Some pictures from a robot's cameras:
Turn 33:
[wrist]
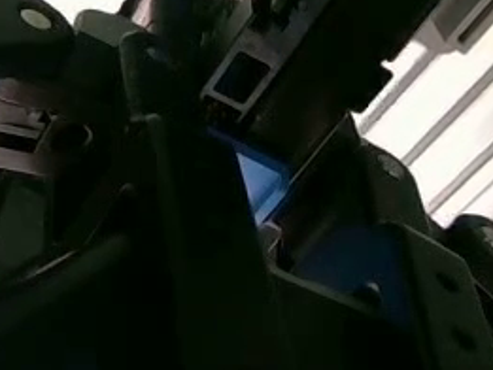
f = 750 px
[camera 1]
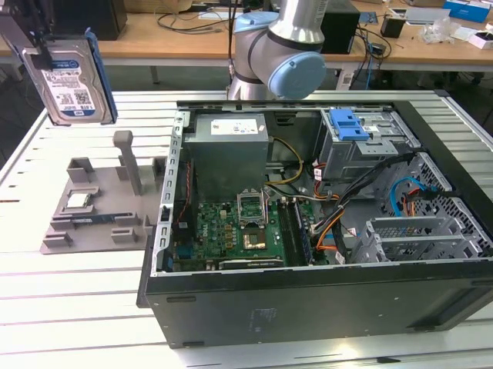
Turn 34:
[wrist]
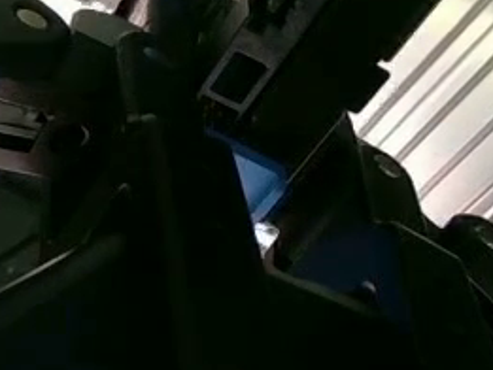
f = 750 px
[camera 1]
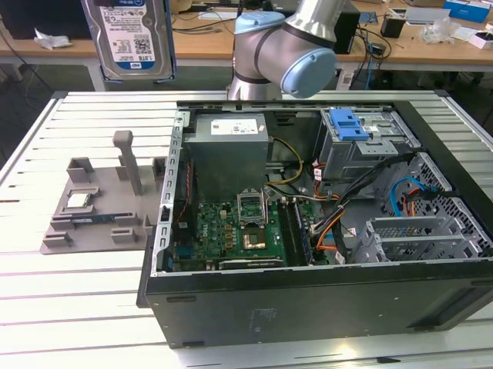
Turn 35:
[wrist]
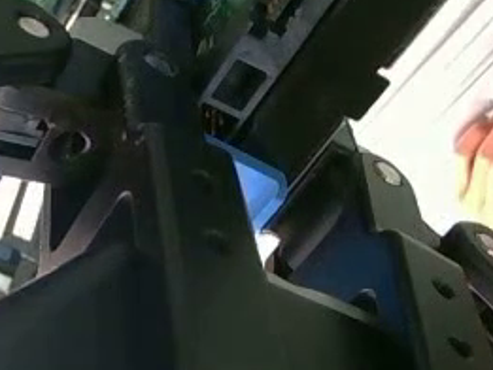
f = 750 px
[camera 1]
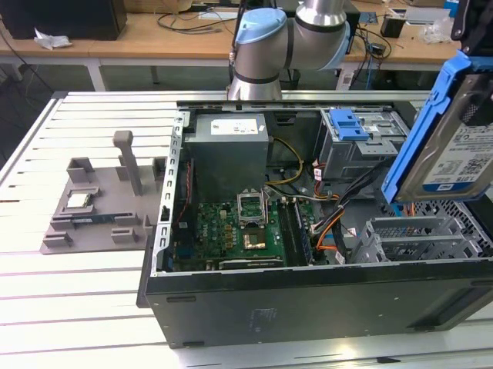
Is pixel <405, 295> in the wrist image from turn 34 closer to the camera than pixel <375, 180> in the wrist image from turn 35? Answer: Yep
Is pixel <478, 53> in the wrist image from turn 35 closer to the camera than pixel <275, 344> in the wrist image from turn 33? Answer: Nope
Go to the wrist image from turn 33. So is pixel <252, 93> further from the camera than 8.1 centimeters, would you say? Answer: Yep
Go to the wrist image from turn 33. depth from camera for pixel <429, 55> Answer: 44.1 centimeters
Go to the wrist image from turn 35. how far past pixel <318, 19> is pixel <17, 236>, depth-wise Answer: 34.7 centimeters
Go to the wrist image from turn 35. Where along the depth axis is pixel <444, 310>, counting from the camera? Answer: 9.8 centimeters
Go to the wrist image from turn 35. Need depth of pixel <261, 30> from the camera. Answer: 12.4 centimeters
